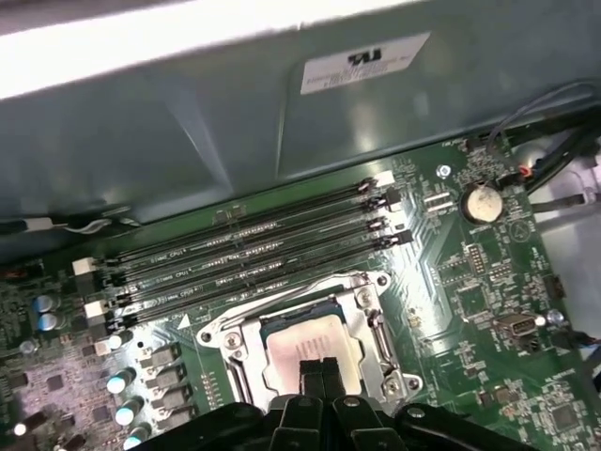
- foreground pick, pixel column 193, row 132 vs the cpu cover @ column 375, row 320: pixel column 193, row 132
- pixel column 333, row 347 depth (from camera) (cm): 18.4
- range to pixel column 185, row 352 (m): 0.185
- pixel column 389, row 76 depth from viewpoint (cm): 10.1
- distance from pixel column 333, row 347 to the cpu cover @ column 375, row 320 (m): 0.025
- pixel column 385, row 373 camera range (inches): 7.4
